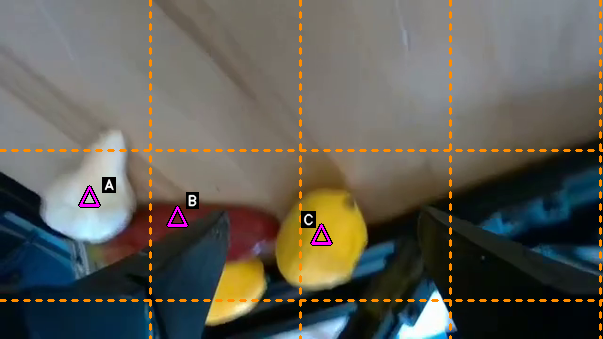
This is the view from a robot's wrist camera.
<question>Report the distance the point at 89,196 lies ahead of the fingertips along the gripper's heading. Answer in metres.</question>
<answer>0.053</answer>
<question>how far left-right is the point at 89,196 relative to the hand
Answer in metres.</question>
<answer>0.126 left</answer>
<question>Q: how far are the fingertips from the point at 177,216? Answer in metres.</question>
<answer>0.125</answer>
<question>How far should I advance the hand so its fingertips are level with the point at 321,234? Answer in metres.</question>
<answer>0.045</answer>
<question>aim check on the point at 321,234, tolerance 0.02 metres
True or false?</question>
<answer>False</answer>
